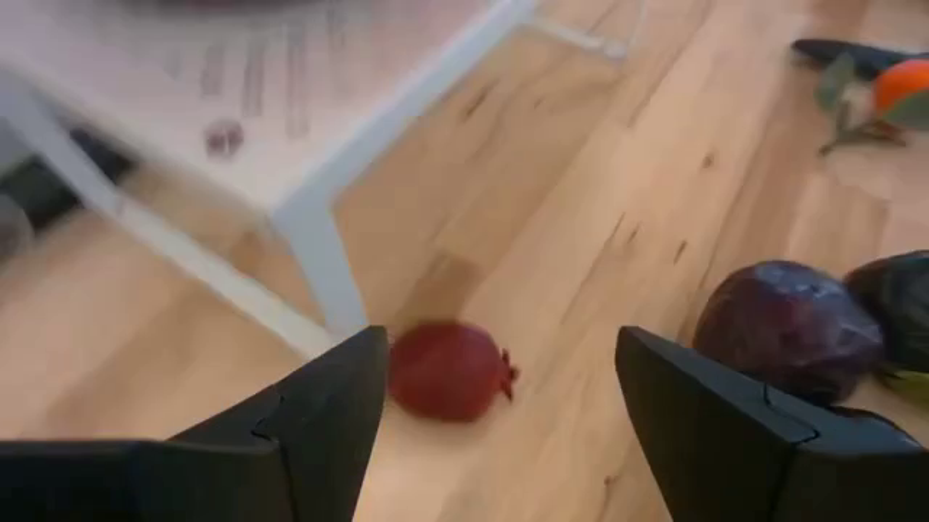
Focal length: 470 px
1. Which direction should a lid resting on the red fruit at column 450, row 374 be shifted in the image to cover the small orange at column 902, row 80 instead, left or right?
right
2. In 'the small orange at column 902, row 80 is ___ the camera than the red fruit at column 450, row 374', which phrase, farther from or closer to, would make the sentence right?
farther from
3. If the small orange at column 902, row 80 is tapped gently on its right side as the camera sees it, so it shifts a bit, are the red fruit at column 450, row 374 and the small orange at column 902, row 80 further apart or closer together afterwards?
closer together
